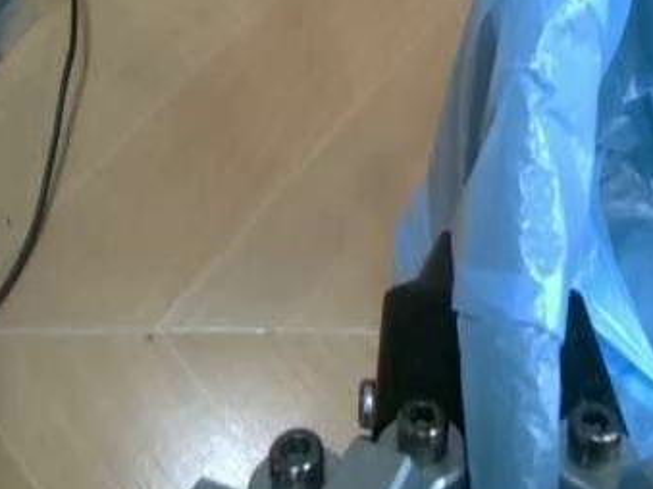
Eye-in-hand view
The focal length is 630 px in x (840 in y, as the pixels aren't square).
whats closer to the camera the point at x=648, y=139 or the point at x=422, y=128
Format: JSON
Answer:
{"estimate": "point at x=648, y=139"}
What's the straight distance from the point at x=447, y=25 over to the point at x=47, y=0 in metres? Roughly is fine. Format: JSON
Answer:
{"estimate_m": 0.44}
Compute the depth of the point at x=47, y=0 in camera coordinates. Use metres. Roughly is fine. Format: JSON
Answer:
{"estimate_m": 0.72}
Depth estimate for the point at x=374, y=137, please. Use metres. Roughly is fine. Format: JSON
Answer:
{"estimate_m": 0.68}
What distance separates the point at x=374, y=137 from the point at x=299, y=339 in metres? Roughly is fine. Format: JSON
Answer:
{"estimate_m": 0.19}
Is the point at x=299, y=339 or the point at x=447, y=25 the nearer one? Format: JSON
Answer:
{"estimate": "point at x=299, y=339"}
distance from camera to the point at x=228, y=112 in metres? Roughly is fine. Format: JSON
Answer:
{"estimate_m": 0.69}
